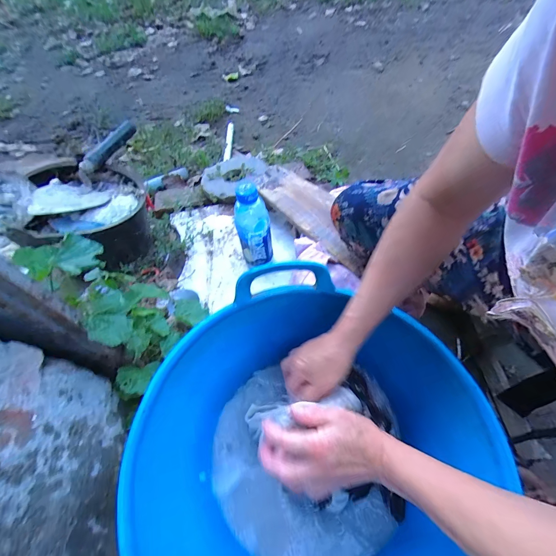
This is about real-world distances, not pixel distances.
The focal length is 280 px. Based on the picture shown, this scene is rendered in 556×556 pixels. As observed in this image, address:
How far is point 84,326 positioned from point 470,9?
2831 millimetres

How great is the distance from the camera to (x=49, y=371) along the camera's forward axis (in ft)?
1.06

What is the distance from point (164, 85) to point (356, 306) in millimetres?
1729

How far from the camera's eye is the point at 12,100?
4.867 feet

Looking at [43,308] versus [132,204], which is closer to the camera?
[43,308]

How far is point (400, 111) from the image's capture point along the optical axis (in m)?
1.16

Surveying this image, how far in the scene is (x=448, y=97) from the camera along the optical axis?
4.030 ft

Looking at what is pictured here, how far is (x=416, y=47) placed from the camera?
5.037 ft

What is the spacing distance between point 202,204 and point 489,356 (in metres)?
0.80

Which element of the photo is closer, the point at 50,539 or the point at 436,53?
the point at 50,539

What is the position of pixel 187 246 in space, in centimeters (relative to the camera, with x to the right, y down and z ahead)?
(-23.4, -8.1, 72.3)

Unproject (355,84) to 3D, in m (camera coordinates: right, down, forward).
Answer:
(0.372, -0.929, 1.337)

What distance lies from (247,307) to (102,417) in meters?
0.25

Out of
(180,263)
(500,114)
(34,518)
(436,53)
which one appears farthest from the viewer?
(436,53)

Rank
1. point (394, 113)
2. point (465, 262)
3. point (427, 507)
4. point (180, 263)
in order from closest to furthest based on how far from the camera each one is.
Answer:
point (427, 507), point (465, 262), point (180, 263), point (394, 113)

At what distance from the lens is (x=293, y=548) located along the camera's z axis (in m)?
0.36

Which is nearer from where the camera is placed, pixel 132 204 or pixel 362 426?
pixel 362 426

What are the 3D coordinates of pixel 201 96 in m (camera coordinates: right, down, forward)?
(-0.372, -0.888, 1.361)

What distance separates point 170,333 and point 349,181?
0.71 metres

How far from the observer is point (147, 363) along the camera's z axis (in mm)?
459

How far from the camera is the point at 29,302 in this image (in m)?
0.28

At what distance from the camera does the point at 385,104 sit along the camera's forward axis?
1.23m

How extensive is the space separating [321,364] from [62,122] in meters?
1.74
